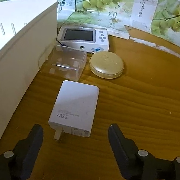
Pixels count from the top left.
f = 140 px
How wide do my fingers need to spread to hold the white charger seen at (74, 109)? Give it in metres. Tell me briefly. About 0.047 m, judging by the image.
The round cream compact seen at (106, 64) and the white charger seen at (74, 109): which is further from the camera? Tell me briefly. The round cream compact.
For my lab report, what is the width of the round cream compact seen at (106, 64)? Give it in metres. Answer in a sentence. I'd put it at 0.055 m.
